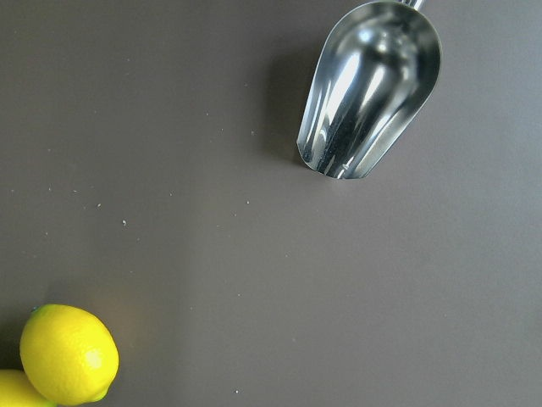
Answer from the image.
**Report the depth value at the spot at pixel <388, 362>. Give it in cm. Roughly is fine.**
38

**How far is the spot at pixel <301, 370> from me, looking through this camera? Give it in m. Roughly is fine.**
0.38

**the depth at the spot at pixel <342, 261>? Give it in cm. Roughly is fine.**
37

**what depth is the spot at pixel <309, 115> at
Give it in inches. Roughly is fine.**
13

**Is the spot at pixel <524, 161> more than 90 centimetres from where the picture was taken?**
No

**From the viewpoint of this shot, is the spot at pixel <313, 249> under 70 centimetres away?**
Yes

